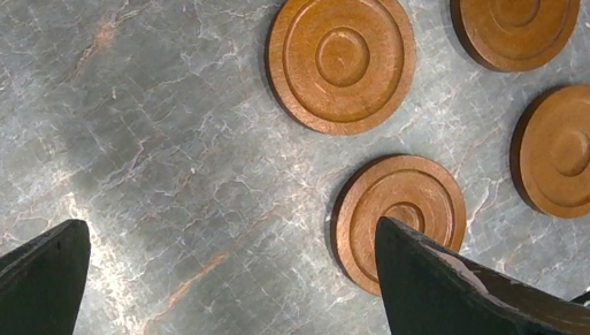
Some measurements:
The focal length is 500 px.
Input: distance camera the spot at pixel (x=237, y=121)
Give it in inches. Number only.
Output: 13.4
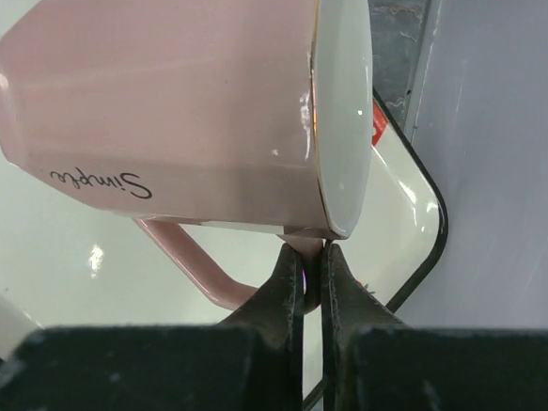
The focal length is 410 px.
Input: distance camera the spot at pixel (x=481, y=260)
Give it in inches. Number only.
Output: 10.5
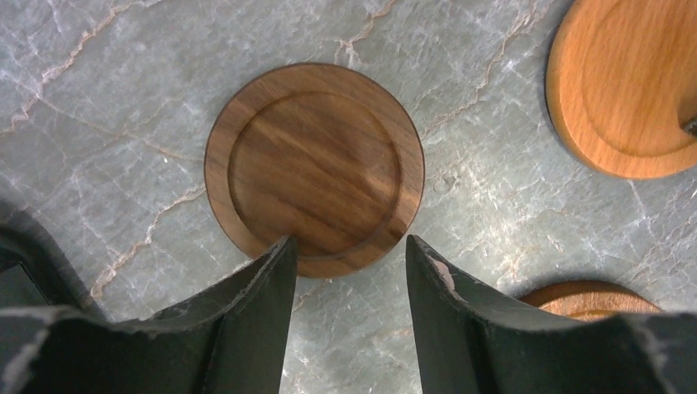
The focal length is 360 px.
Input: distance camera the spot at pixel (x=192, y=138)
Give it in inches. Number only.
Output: 5.8
